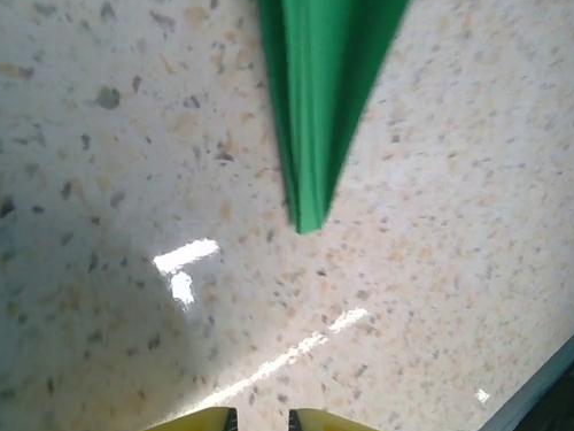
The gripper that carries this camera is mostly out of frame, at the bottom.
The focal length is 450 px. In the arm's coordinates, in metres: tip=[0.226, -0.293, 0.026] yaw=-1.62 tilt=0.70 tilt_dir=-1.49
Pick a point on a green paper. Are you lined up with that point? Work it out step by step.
Green paper: at (327, 37)
Going straight down, the gripper lands at: (216, 387)
Error right in the picture ~ 0.026 m
Error up in the picture ~ 0.074 m
Picture right, in the arm's axes = (cos(yaw), sin(yaw)) = (cos(-1.62), sin(-1.62)) = (-0.049, -0.999)
Picture up, in the arm's axes = (-sin(yaw), cos(yaw)) = (0.999, -0.049)
Move = error right * picture right + error up * picture up = 0.026 * (-0.049, -0.999) + 0.074 * (0.999, -0.049) = (0.073, -0.030) m
Goal = tip + move = (0.226, -0.293) + (0.073, -0.030) = (0.299, -0.323) m
Length of the move = sqrt(0.073**2 + (-0.030)**2) = 0.079 m
Lined up (within 0.02 m)? 0.079 >= 0.02, so no
